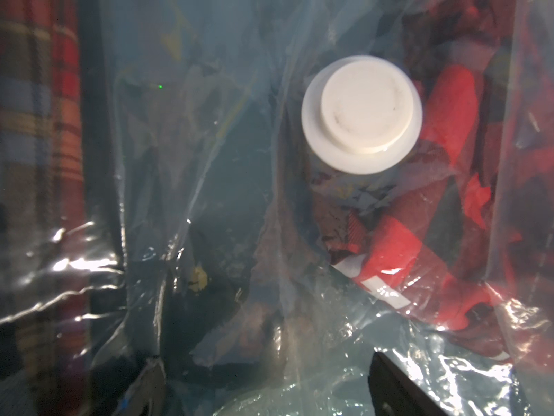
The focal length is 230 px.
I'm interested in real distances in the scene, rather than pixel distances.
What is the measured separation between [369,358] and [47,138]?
142 mm

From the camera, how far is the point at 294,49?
10.4 centimetres

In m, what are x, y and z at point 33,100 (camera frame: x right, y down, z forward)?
(-0.066, -0.027, 0.061)

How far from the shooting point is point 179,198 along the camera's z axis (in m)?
0.088

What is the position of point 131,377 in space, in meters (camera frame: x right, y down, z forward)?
(-0.052, 0.057, 0.080)

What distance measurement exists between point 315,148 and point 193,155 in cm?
4.9

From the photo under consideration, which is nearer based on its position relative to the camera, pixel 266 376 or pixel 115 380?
pixel 115 380

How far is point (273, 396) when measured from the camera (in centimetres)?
10.0

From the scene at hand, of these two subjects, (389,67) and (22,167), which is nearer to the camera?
(22,167)

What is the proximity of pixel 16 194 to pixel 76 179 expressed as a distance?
1.4 centimetres

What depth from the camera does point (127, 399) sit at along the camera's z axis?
67 millimetres

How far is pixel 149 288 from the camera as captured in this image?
0.275ft

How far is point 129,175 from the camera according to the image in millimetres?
79

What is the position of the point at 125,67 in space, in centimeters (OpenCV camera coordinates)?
(-5.2, -4.5, 7.8)

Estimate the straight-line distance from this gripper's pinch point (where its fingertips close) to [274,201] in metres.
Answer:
0.055

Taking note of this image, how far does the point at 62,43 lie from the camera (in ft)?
0.214

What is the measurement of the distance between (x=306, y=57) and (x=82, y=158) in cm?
9.6

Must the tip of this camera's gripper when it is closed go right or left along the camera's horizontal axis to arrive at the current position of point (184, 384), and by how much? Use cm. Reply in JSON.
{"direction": "left", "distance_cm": 3.3}

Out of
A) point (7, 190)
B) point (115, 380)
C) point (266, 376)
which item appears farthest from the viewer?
point (266, 376)

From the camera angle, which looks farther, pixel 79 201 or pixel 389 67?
pixel 389 67

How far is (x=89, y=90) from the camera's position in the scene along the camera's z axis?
0.236ft

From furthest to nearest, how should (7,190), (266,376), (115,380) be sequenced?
(266,376), (115,380), (7,190)

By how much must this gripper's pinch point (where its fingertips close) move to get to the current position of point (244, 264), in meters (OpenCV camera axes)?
(-0.010, -0.029, 0.004)

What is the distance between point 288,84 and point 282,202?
0.049 metres

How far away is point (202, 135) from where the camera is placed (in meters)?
0.090
